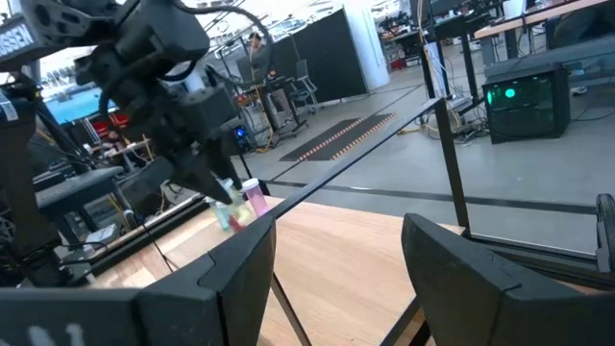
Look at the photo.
<question>I'd like the distance from the camera to the spot at 99,270.</question>
<answer>65.4 centimeters.</answer>
<question>How much is the distance from the spot at 534,216 to the spot at 134,25?</question>
<answer>179.1 centimeters.</answer>
<question>nearer the camera? the spot at 490,285 or the spot at 134,25</question>
<answer>The spot at 490,285.</answer>
<question>Compare the depth of the spot at 105,315 and the spot at 534,216. Which is farther?</question>
<answer>The spot at 534,216.</answer>
<question>Find which of the spot at 188,228 and the spot at 21,216 lies farther from the camera.</question>
<answer>The spot at 188,228.</answer>
